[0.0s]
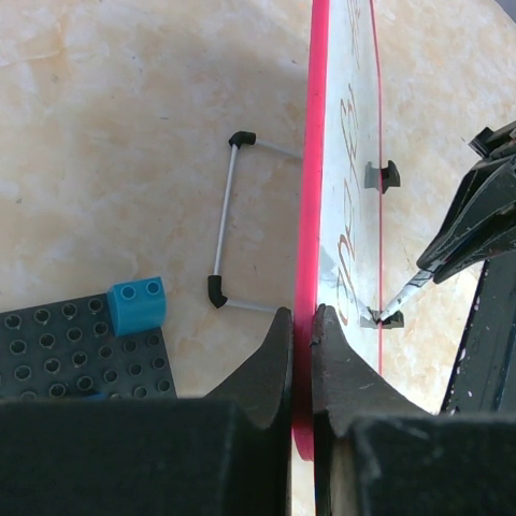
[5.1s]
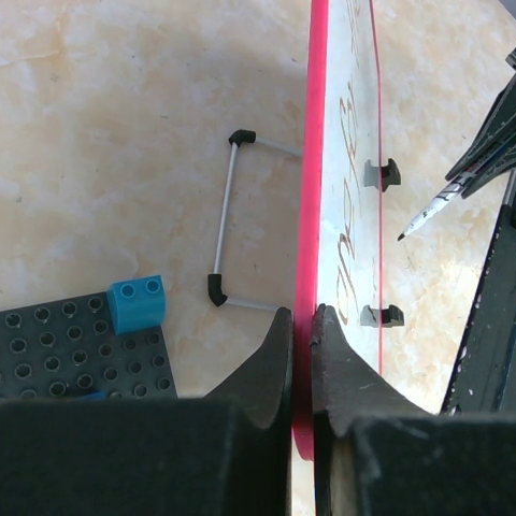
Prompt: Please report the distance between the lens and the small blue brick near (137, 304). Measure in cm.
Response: It's about 30.0 cm away.

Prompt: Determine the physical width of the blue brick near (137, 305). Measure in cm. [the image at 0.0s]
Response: Somewhere near 3.5 cm.

